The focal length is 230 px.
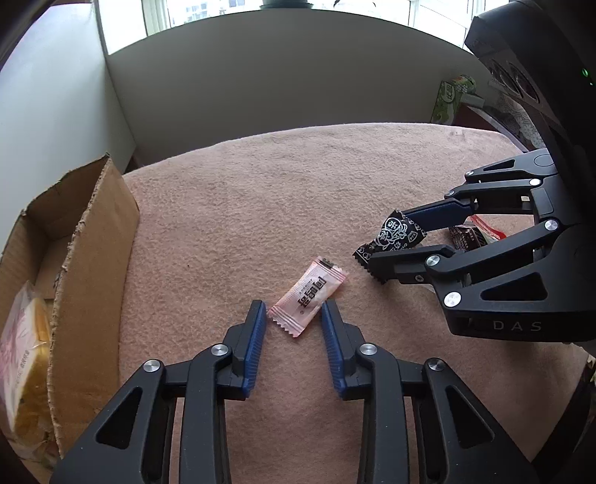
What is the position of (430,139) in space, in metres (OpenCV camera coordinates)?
(0.180, -0.143, 0.239)

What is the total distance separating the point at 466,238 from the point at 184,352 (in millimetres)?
200

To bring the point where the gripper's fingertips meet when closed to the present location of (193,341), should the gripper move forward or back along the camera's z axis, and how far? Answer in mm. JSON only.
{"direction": "back", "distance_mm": 18}

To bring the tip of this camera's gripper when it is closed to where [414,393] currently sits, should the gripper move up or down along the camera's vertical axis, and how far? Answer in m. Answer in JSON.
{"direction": "down", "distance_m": 0.017}

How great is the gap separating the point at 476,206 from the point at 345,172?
0.11m

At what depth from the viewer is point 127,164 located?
464 millimetres

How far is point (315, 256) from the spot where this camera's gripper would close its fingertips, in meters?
0.04

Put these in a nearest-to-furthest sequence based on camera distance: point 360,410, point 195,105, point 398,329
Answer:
point 360,410 < point 398,329 < point 195,105

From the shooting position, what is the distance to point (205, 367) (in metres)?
0.07

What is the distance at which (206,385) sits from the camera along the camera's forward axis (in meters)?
0.06

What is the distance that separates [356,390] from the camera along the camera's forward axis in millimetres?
65

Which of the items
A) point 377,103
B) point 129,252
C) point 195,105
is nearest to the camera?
point 129,252

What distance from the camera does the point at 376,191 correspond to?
17.7cm

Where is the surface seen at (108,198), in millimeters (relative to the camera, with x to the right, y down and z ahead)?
(-126, -34, 116)

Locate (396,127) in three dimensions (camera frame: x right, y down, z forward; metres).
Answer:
(0.133, -0.156, 0.248)

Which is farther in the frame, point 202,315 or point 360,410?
point 202,315

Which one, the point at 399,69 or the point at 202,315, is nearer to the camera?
the point at 202,315

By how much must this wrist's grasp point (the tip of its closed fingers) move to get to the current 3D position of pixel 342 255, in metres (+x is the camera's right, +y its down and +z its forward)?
(0.031, -0.030, 0.013)

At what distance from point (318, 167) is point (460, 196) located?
12.1 cm

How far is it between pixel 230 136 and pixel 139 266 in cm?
59.0

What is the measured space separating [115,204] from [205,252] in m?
0.08

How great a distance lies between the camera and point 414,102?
658mm

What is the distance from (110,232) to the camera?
0.381 feet

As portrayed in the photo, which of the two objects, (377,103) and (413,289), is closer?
(413,289)

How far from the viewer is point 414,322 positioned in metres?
0.12

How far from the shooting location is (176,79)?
0.42m

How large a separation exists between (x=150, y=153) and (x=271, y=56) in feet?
1.47
